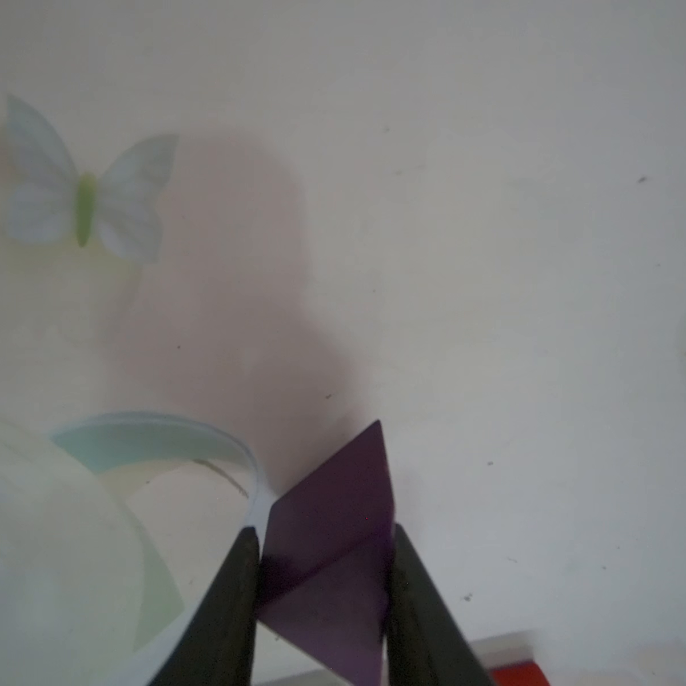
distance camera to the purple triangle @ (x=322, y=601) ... 7.9cm.
